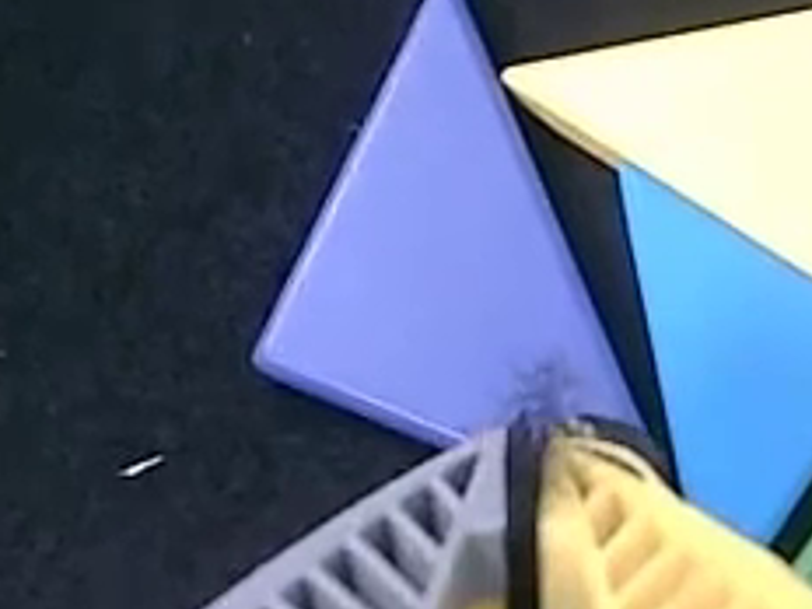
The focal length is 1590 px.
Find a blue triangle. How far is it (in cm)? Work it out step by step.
Position in the image: (432, 309)
Edges: (274, 307), (545, 194)
Size in the image = √((545 - 274)² + (307 - 194)²) = 294 px
True size ≈ 3.0 cm
Depth = focal length × true size / size in the image = 1590 × 3.0 / 294 = 16.2 cm
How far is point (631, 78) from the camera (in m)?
0.168
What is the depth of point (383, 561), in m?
0.116
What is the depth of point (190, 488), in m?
0.167
